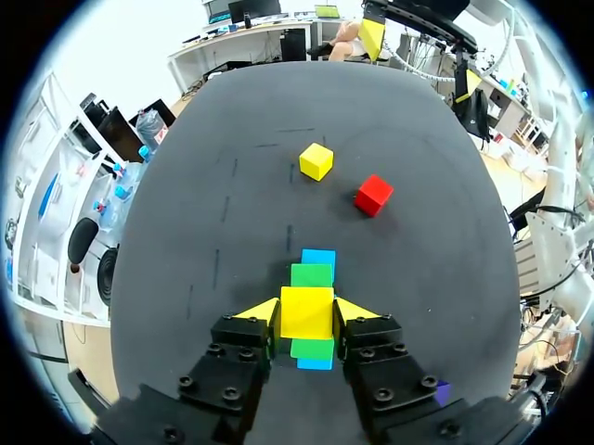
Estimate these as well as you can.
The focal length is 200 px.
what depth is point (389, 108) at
31.6 cm.

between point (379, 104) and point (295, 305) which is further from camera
Point (379, 104).

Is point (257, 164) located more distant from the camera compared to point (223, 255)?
Yep.

